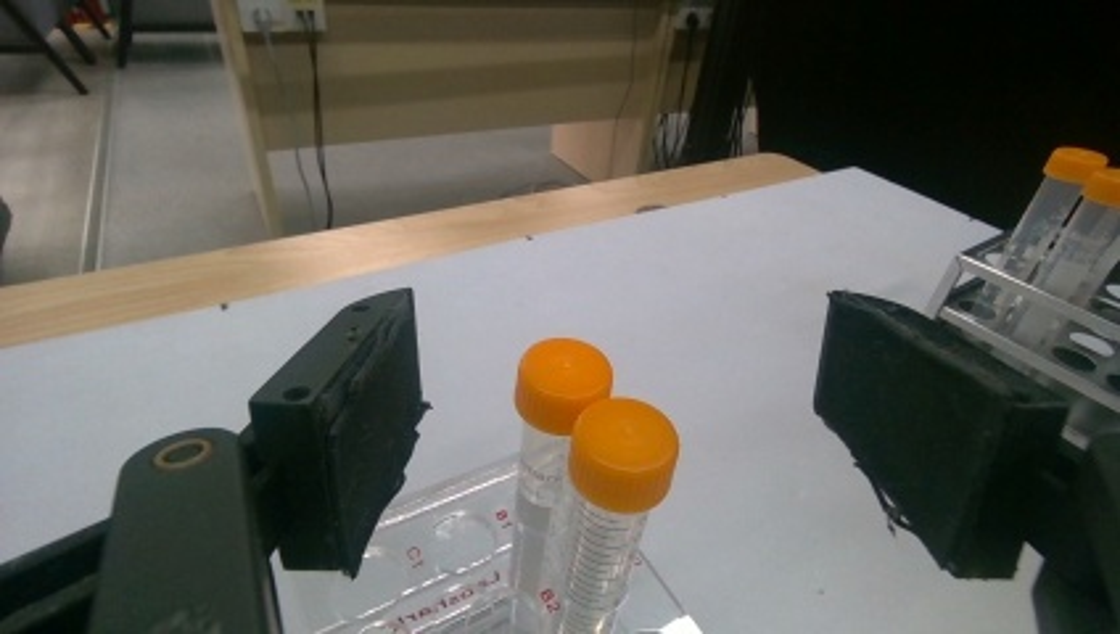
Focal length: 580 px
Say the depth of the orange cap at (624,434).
approximately 10.9cm
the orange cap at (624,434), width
approximately 2.0cm
